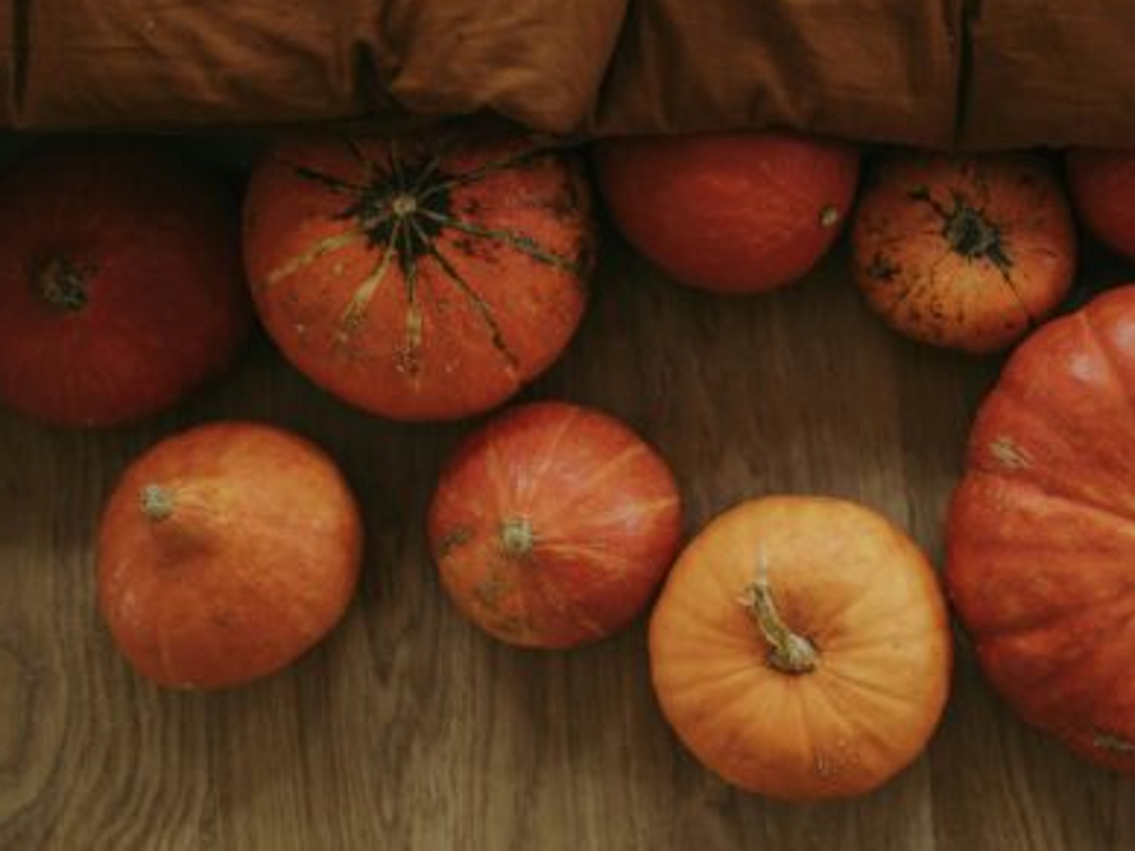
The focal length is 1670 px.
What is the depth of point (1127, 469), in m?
0.969
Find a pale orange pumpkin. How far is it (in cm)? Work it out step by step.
Position in the image: (802, 647)
Edges: (744, 504), (858, 793)
Size in pixels = sqrt((858 - 744)^2 + (793 - 504)^2) = 311 px
Real size: about 18.1 cm
Depth = focal length * real size / size in pixels = 1670 * 18.1 / 311 = 97.2 cm
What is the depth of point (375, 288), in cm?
96.1
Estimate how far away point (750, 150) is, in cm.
97.7
